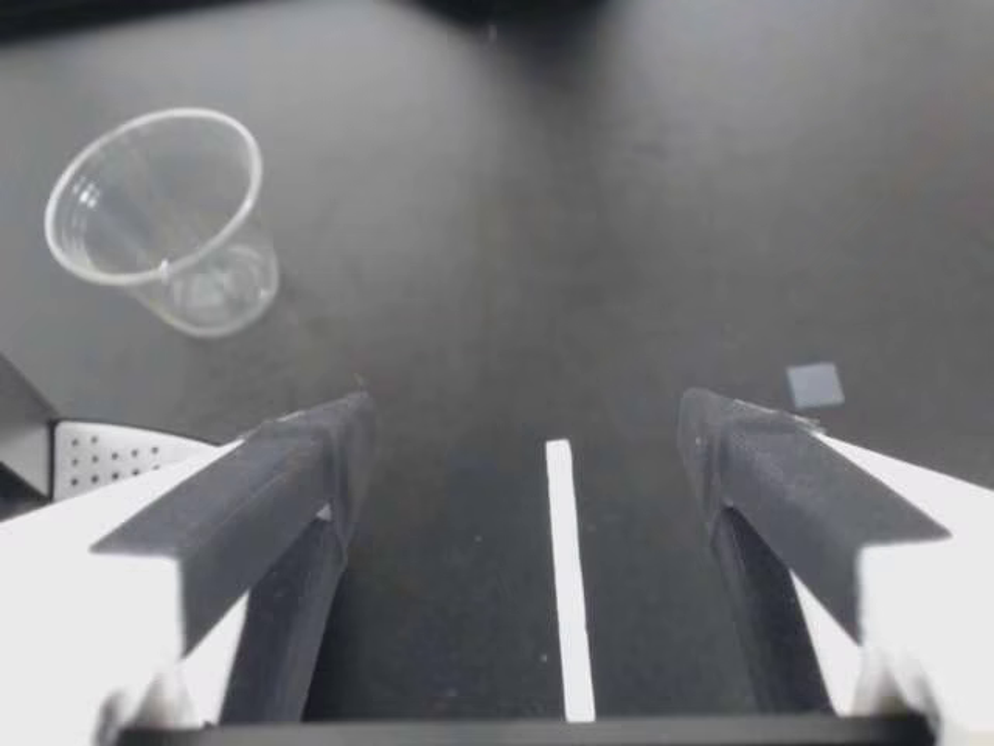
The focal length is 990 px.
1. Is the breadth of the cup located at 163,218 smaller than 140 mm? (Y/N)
Y
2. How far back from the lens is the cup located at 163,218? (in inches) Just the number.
18.3
